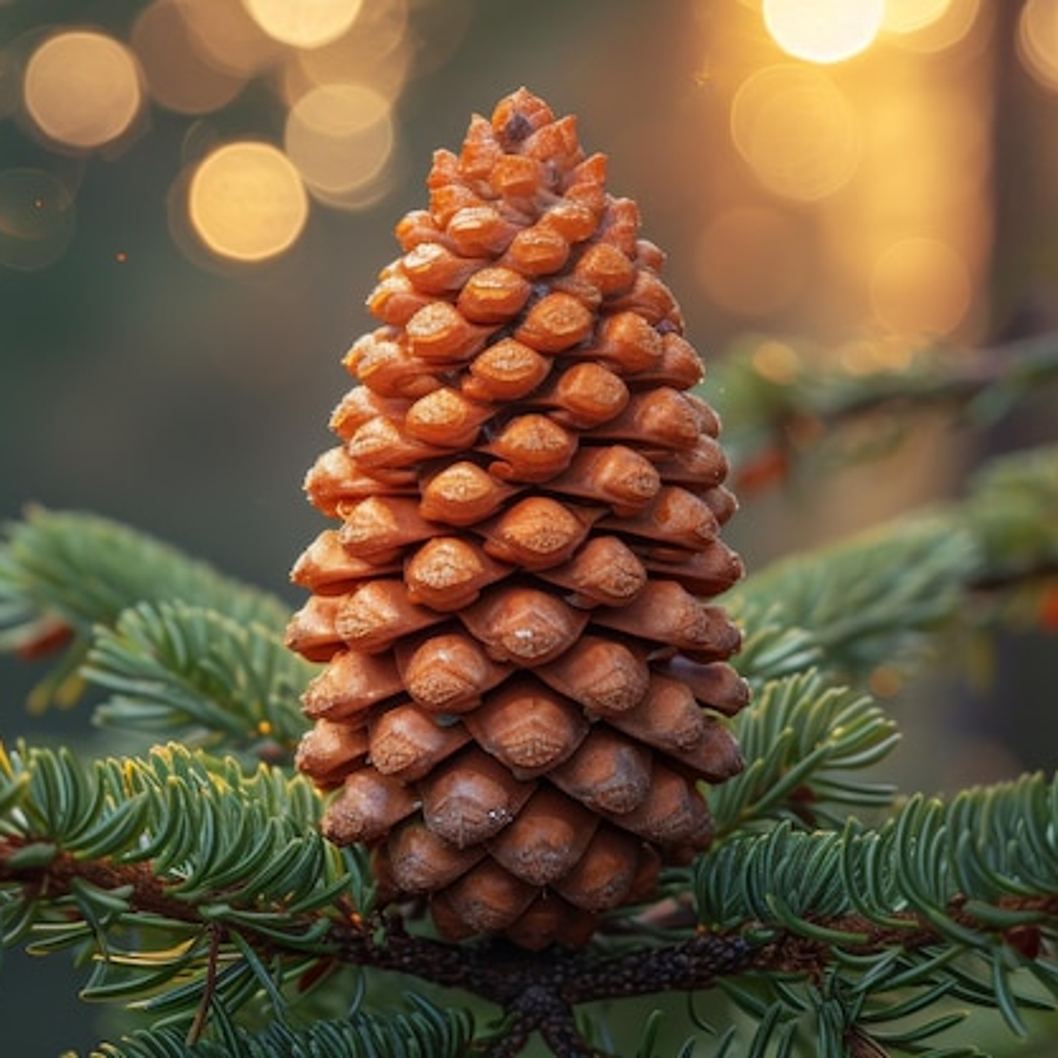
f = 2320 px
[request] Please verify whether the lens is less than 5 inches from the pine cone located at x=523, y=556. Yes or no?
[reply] No
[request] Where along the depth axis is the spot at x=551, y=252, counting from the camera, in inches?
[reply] 10.8 inches
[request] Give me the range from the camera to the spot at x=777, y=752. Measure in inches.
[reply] 11.2 inches
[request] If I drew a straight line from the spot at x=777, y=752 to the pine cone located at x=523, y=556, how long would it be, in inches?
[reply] 1.8 inches
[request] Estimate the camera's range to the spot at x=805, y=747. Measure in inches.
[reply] 11.3 inches
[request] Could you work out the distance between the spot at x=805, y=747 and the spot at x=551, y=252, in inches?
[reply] 2.7 inches
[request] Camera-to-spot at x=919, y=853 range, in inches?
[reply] 9.9 inches
